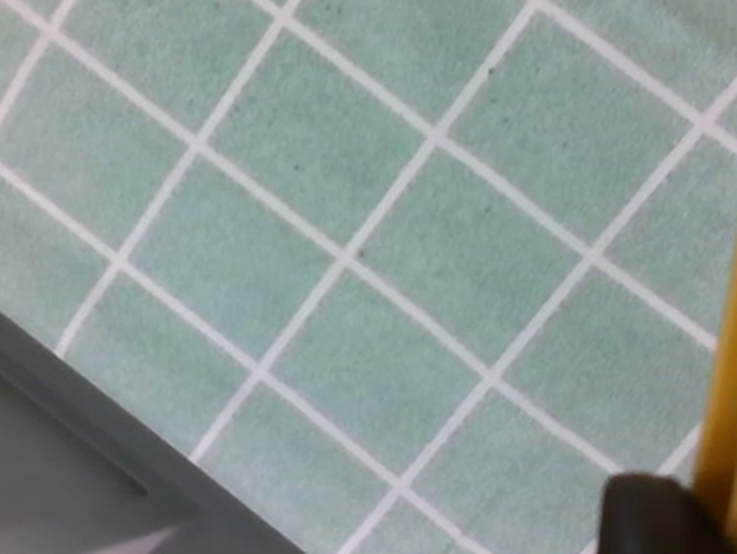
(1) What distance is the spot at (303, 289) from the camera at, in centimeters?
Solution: Roughly 29.7 cm.
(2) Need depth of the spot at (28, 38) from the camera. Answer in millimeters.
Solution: That's 294 mm.
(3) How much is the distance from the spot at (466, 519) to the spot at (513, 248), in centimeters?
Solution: That's roughly 7.2 cm.
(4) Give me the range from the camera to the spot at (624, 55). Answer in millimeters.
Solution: Somewhere near 268 mm.
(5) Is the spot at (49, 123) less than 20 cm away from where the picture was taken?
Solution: No.
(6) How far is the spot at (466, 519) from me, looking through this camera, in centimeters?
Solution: The depth is 30.3 cm.
